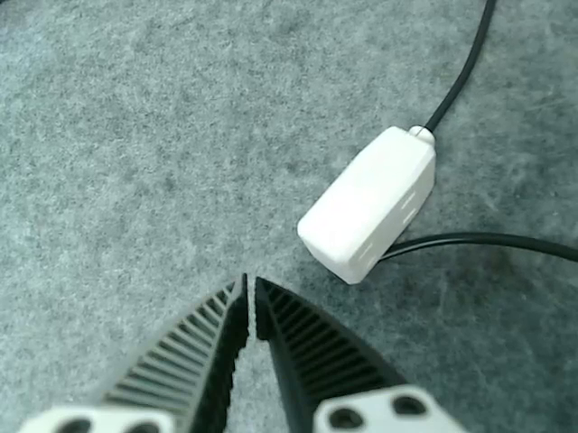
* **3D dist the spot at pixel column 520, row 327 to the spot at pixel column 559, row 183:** 59 mm
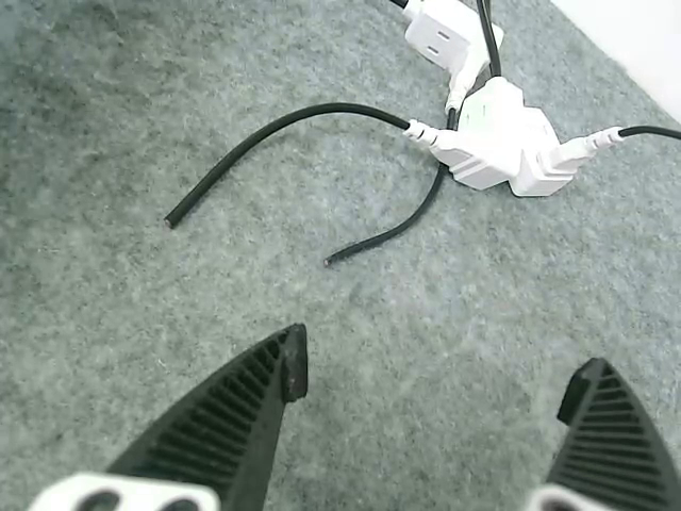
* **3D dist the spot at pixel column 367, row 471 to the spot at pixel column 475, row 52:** 207 mm
